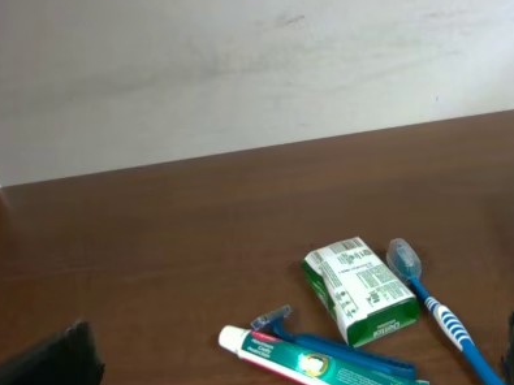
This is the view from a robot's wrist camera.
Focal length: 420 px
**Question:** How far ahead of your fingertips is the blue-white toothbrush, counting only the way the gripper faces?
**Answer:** 0.210 m

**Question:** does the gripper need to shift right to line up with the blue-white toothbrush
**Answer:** Yes

